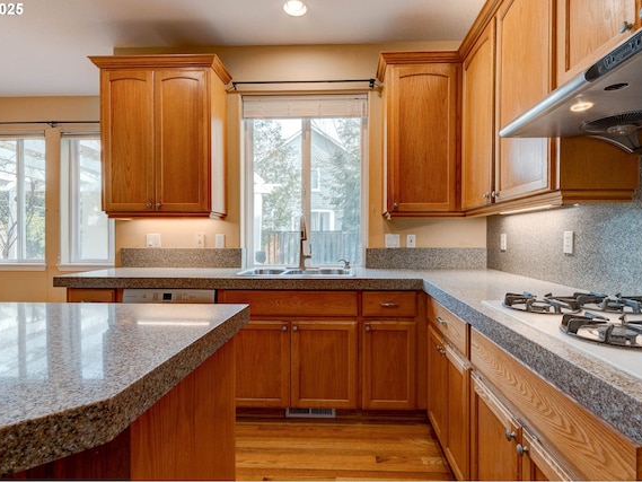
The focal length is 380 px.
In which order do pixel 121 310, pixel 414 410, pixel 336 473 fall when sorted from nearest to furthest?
pixel 121 310 < pixel 336 473 < pixel 414 410

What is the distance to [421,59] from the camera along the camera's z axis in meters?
2.42

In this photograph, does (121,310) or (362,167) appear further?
(362,167)

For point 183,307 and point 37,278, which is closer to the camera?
point 183,307

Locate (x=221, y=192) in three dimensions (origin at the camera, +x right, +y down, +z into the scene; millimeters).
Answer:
(-717, -352, 2770)

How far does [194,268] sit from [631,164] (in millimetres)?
2588

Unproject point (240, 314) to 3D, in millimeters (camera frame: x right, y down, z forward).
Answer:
(-220, 202, 1052)

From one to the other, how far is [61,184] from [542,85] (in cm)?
428

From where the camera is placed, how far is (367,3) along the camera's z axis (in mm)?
2334

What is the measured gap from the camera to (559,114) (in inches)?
44.0

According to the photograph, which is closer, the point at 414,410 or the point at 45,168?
the point at 414,410

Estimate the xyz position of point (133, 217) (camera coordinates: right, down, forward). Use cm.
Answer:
(-128, -16, 263)

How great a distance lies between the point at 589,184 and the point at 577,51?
46 centimetres

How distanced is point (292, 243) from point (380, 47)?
1.59 m

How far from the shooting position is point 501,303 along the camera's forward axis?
1335 millimetres

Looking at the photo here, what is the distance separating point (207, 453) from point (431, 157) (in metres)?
2.07

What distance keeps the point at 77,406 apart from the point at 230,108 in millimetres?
2699

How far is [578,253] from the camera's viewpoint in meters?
1.67

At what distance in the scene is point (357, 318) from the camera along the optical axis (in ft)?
7.27

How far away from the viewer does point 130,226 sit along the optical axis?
2919mm

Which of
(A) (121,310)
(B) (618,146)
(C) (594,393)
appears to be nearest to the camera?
(C) (594,393)

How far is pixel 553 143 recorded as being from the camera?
1384mm

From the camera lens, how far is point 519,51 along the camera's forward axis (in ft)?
5.24
